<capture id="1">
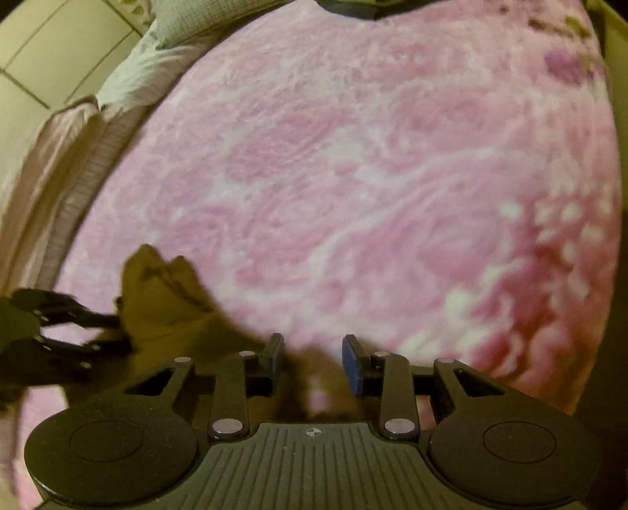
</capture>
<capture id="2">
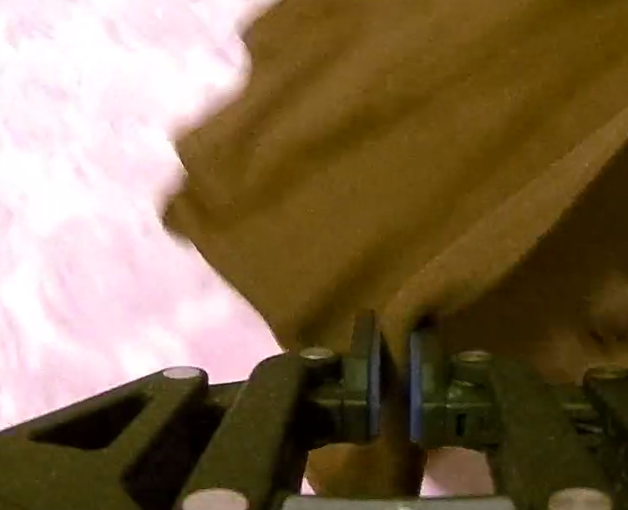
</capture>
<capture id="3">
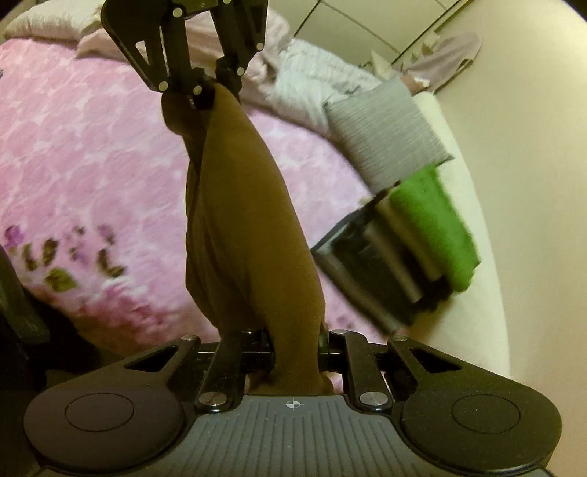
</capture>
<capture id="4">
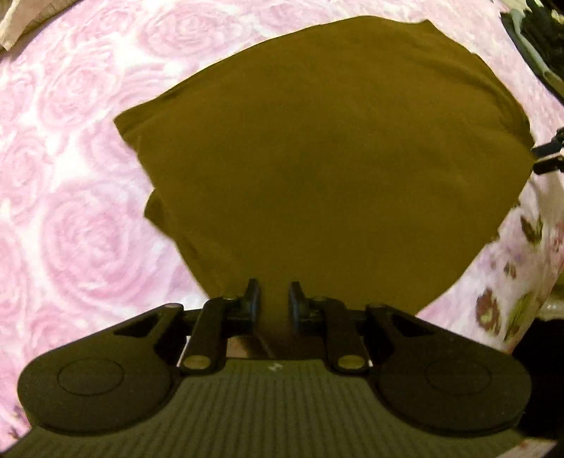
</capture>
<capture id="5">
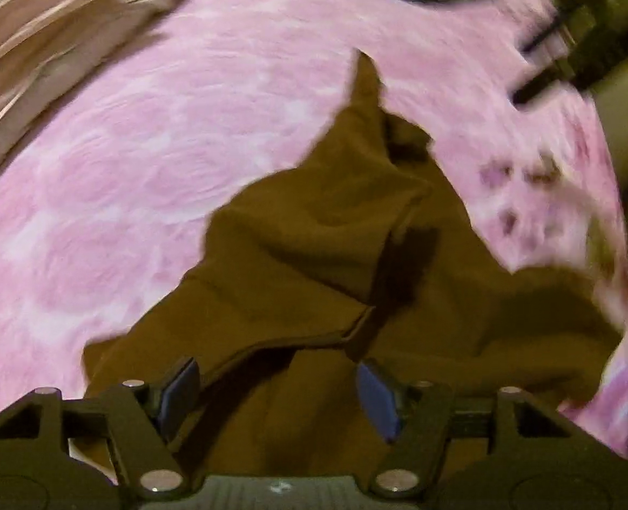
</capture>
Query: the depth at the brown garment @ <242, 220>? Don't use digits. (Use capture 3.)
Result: thirteen centimetres
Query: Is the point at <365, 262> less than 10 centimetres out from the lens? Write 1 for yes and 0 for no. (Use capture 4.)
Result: 0
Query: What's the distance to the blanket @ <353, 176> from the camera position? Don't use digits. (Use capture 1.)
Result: twenty-five centimetres
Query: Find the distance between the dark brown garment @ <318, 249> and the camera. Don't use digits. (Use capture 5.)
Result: twenty-eight centimetres
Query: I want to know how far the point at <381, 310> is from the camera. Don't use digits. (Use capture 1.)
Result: twenty-one centimetres
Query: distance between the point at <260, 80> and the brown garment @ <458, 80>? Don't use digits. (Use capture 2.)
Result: fifteen centimetres
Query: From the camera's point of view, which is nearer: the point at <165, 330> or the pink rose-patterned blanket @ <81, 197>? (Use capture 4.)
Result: the point at <165, 330>
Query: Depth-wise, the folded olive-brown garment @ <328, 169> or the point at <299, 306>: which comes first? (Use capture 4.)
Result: the point at <299, 306>
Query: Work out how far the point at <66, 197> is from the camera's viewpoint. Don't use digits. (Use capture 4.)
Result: eighteen centimetres
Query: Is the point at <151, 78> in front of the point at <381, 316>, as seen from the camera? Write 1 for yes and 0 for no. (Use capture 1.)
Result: 0
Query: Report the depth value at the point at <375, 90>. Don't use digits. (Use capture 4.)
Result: twenty-two centimetres
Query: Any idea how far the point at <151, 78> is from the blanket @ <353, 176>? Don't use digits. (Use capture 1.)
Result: sixty-one centimetres
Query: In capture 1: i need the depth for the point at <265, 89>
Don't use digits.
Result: thirty-eight centimetres
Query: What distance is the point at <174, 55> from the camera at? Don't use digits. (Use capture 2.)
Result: fifty-three centimetres
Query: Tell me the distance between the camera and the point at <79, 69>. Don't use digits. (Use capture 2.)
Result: fifty-five centimetres
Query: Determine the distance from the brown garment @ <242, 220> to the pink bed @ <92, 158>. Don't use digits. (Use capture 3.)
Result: seventy centimetres
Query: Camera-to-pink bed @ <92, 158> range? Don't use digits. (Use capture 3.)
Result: fifty-six centimetres
